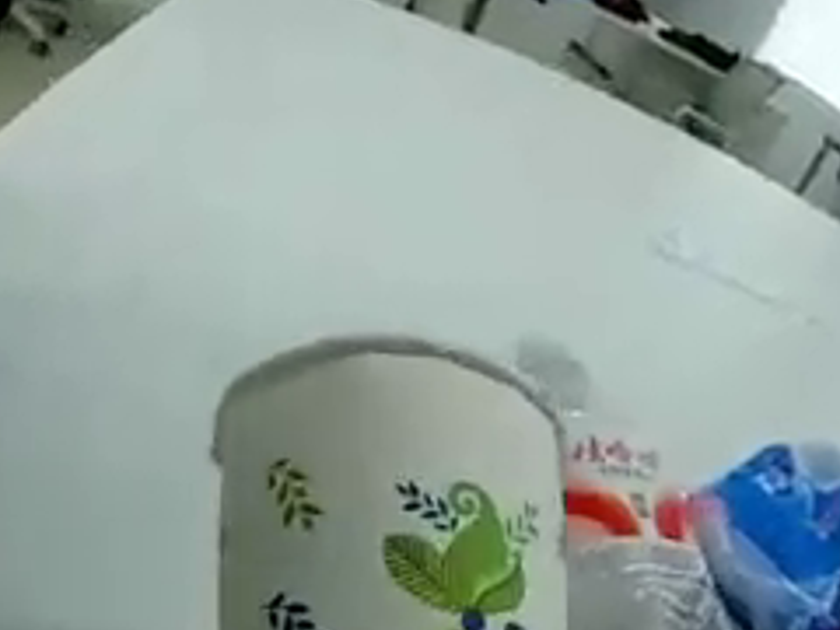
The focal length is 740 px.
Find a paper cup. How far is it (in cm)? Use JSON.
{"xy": [390, 593], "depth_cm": 10.0}
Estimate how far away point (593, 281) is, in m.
0.466
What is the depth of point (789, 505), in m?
0.297
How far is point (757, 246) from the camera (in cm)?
74.7
